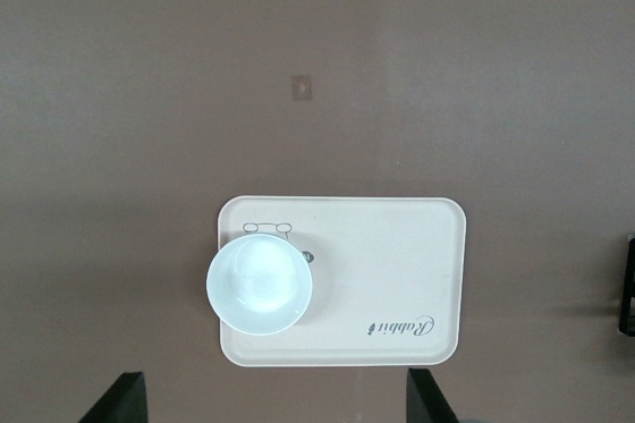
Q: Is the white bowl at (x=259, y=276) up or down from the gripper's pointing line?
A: You'd move down.
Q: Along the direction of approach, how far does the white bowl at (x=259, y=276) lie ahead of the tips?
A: About 37.0 centimeters.
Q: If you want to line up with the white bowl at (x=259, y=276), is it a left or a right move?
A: It's left for the white bowl at (x=259, y=276).
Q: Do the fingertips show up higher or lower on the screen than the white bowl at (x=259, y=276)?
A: In the picture, the fingertips appear lower than the white bowl at (x=259, y=276).
